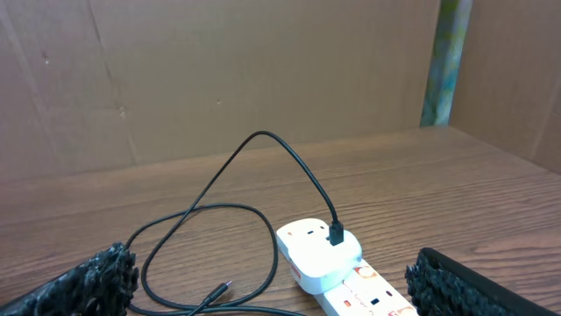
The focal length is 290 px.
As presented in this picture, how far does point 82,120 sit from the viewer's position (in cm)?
55.2

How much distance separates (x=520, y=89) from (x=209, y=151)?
601mm

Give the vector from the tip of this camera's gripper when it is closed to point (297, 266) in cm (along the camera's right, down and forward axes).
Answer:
(1.8, 6.7, 16.9)

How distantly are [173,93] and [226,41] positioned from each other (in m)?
0.144

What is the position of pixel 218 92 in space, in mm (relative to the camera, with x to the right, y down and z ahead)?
(-119, -129, 571)

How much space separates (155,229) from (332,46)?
462mm

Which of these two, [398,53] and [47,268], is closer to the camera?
[47,268]

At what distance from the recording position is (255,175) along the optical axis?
1.712 ft

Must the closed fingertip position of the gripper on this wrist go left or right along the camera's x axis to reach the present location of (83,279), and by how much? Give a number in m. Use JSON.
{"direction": "left", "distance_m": 0.048}

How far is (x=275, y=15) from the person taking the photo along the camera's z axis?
0.532m

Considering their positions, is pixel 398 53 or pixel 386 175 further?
pixel 398 53

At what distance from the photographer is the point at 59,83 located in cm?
52.1

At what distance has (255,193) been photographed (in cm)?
46.7

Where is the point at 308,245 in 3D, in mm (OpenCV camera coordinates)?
(30, 88, 284)

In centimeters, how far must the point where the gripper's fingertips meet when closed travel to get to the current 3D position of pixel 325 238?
19.9

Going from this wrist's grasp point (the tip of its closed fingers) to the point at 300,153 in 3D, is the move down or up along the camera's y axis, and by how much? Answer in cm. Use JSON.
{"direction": "up", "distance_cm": 4.3}

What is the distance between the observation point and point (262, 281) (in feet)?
1.011

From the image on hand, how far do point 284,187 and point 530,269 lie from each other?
32.0cm

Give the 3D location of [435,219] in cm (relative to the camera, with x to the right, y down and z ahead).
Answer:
(20.8, 8.3, 37.5)

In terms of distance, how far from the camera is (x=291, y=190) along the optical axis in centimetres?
46.7

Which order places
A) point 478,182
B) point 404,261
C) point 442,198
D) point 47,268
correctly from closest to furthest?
point 404,261 → point 47,268 → point 442,198 → point 478,182

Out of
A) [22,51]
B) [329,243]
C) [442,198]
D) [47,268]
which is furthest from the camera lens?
[22,51]

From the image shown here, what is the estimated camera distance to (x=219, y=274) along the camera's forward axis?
322 mm

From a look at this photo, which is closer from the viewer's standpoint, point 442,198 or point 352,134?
point 442,198

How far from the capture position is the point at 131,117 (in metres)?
0.563

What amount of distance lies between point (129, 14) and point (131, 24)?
0.015 m

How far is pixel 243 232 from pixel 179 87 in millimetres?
328
